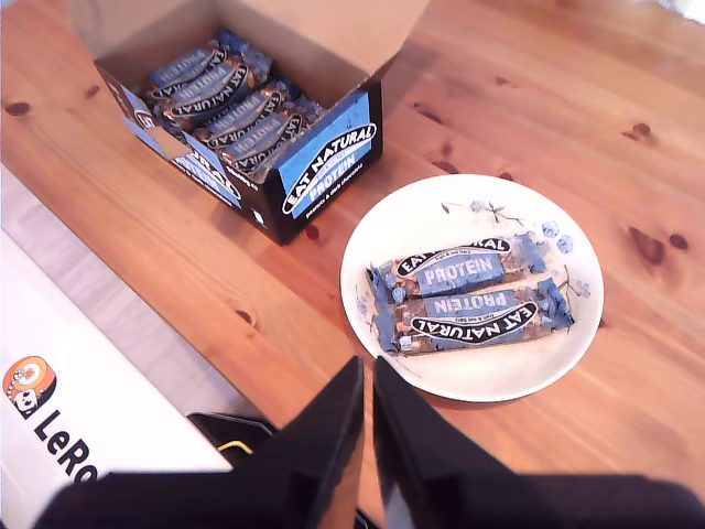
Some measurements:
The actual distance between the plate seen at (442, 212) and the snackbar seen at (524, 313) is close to 4.7 inches.
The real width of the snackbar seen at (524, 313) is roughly 1.6 inches.
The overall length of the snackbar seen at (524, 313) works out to 5.5 inches.
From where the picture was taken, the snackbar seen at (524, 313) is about 14.3 inches away.
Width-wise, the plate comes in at 7.6 inches.
